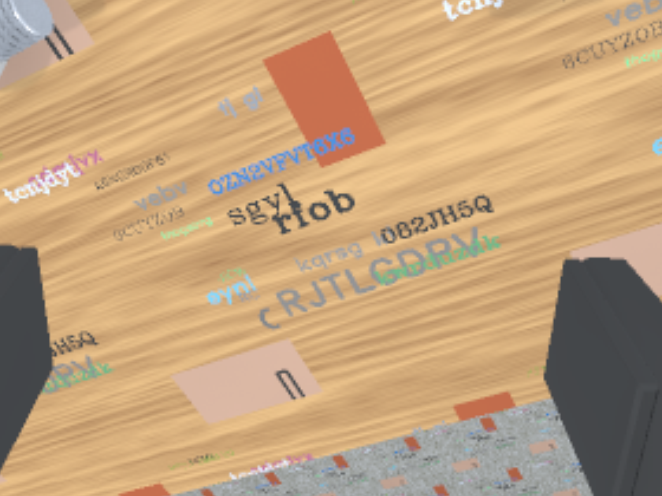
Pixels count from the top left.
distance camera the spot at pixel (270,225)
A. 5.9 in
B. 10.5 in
B
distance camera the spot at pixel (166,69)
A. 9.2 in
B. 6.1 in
A
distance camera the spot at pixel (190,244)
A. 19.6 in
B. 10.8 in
B
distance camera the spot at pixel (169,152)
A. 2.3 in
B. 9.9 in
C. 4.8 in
B
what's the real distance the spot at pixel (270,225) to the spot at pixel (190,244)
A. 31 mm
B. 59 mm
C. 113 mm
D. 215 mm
A
